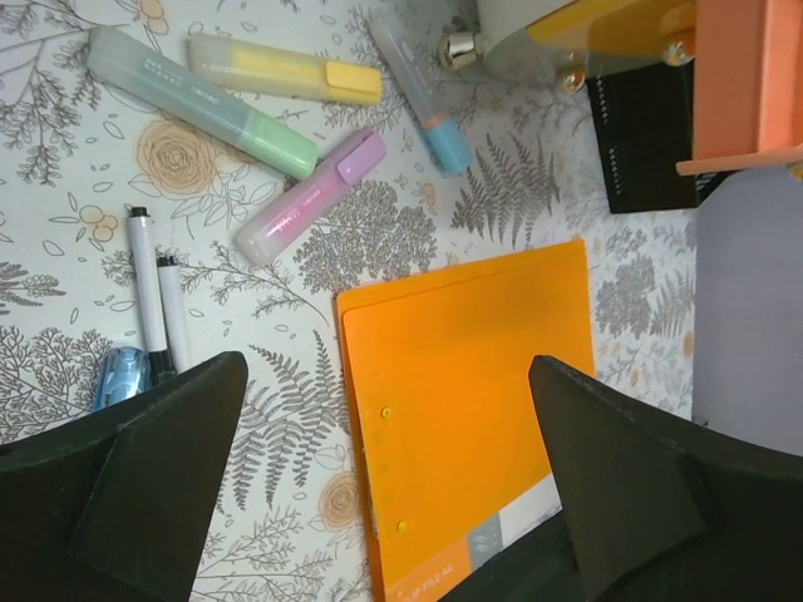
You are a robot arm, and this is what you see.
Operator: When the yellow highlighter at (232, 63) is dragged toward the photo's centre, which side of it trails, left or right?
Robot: Left.
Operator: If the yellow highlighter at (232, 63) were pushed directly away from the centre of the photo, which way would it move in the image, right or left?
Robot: Left.
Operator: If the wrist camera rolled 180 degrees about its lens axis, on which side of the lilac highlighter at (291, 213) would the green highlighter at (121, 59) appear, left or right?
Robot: Right.
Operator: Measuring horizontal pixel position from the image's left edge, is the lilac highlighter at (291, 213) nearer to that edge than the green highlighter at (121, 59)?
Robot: No.
